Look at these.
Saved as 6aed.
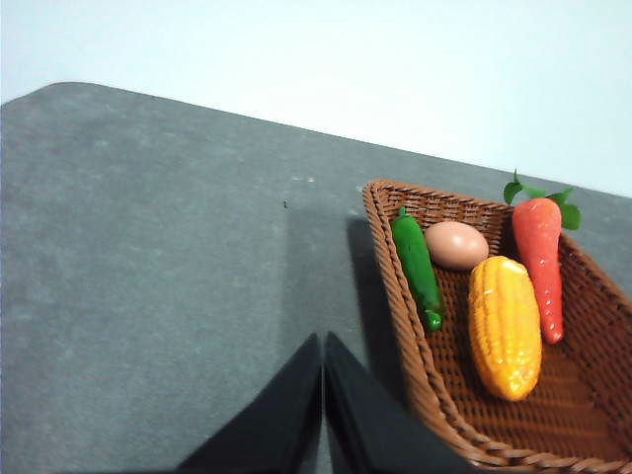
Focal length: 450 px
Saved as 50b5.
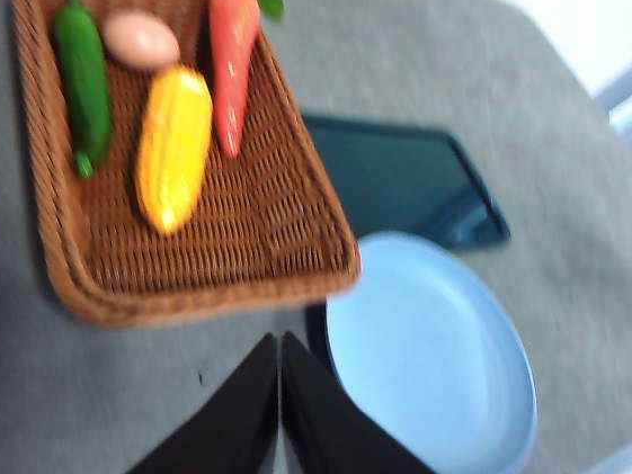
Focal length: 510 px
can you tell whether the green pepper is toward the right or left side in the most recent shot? left
